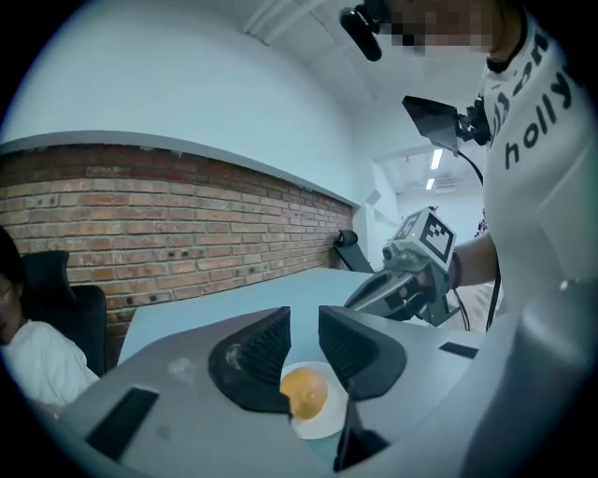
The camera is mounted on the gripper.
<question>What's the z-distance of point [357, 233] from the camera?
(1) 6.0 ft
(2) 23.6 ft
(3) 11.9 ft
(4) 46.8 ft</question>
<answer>1</answer>
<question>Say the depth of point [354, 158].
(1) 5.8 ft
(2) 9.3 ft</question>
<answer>1</answer>
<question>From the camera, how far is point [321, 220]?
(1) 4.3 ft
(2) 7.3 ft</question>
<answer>1</answer>
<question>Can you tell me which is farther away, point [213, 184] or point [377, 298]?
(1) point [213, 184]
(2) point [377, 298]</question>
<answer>1</answer>
